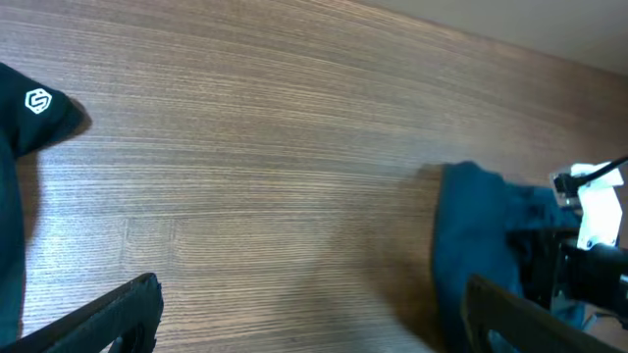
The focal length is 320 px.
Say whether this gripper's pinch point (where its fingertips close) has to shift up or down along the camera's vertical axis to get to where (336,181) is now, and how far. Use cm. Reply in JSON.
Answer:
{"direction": "up", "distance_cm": 2.8}

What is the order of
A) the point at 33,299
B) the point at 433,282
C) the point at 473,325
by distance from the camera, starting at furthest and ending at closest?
1. the point at 433,282
2. the point at 33,299
3. the point at 473,325

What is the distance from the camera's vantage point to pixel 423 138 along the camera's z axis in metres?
0.398

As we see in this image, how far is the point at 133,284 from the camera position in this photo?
8.3 cm

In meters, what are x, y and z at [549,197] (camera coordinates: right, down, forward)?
(0.306, 0.027, 0.412)

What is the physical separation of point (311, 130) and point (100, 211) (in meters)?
0.208

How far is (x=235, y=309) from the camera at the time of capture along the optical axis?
10.99 inches

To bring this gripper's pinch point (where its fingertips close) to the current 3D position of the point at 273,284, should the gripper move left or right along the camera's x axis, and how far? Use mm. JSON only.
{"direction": "left", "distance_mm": 38}

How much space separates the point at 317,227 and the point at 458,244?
16.7cm

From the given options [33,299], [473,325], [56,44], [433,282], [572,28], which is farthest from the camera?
[572,28]

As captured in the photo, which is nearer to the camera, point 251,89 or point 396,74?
point 251,89

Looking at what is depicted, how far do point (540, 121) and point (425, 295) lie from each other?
13.60 inches

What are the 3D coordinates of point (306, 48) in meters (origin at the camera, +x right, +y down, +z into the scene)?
(-0.010, -0.149, 0.369)

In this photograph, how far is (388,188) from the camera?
0.363m

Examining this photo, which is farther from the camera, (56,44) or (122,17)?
(122,17)

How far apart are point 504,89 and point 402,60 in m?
0.182

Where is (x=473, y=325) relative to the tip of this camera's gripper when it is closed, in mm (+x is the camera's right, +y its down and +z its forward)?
(46, 8, -6)

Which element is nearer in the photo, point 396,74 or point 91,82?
point 91,82

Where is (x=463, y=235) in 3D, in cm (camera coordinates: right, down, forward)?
(17.0, 6.8, 36.4)

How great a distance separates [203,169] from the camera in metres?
0.297

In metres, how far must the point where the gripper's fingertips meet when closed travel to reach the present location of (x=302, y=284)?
0.221

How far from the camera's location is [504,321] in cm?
7.5

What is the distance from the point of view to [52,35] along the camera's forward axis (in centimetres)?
27.8

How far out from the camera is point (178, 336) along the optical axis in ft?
0.850

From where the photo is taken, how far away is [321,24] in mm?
384

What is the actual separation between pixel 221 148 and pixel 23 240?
0.166 m

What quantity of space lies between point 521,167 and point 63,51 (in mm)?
553
